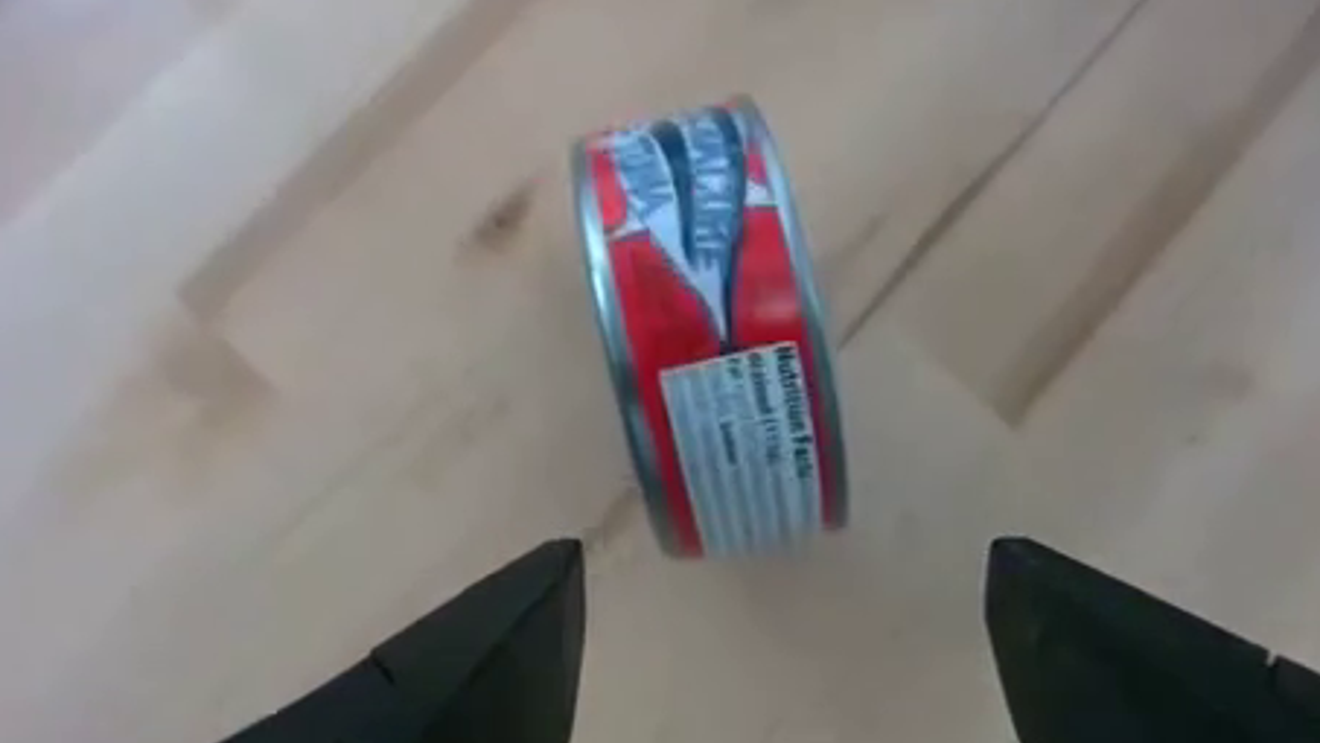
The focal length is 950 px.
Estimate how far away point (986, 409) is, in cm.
22.7
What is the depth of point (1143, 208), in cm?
23.5
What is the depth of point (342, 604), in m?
0.219
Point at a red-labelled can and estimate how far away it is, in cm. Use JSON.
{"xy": [712, 327], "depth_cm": 14.4}
